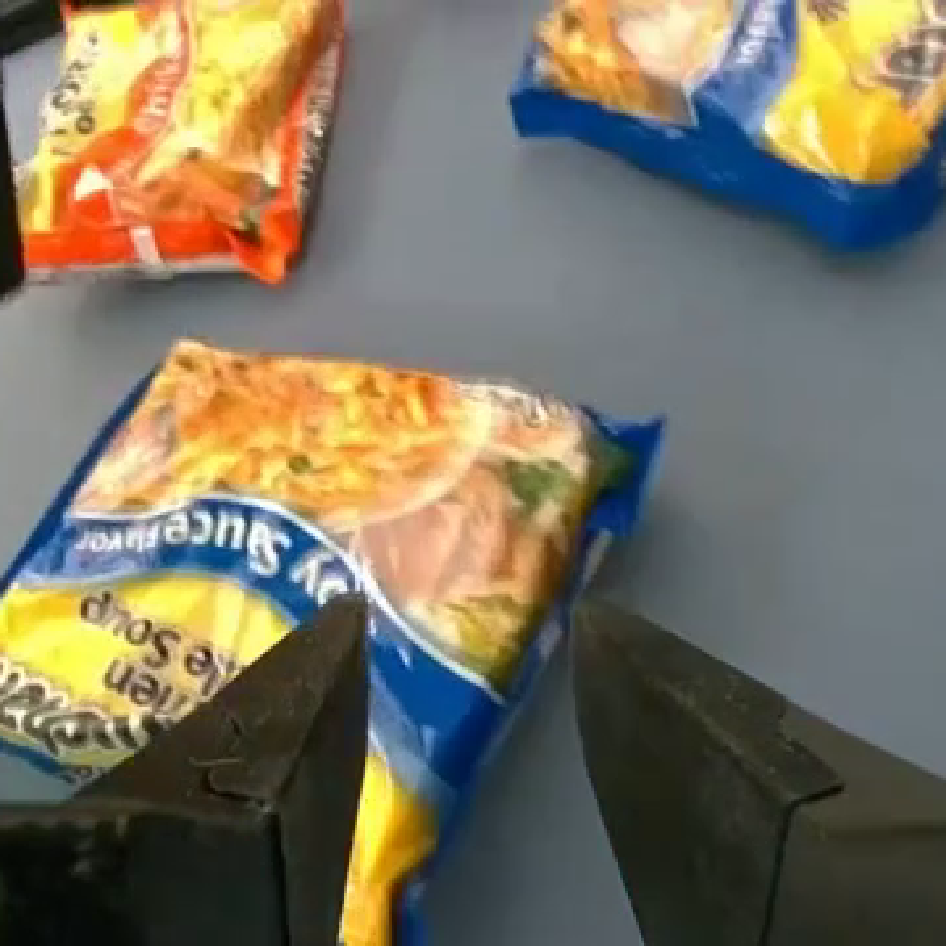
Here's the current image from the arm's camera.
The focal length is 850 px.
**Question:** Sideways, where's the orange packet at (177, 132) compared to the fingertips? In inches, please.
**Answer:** Left 3.0 inches

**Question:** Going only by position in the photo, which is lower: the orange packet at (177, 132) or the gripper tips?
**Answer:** The gripper tips

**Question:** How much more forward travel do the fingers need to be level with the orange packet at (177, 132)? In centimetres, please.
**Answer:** 18.5 centimetres

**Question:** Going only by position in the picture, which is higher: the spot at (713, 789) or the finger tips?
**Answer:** The finger tips

